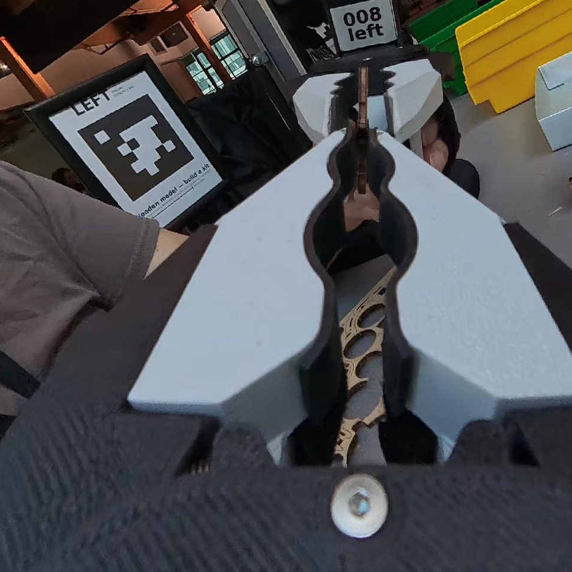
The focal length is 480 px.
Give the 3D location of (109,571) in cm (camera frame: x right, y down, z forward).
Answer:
(-1.6, 2.5, 5.7)

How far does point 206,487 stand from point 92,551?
0.037 feet

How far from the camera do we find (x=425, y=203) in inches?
3.78

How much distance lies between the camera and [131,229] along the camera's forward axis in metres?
0.489

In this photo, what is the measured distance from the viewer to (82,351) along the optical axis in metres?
0.081

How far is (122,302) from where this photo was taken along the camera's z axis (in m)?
0.087

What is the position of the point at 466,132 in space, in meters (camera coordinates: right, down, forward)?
(0.234, -0.198, 0.564)

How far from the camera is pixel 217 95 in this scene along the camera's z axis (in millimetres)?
1506

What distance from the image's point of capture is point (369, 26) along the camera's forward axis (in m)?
0.271

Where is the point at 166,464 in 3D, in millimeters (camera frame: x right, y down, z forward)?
(-13, 20, 67)

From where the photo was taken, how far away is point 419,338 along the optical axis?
0.074 m

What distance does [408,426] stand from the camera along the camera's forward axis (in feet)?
0.803

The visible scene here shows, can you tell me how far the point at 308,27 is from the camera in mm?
1217
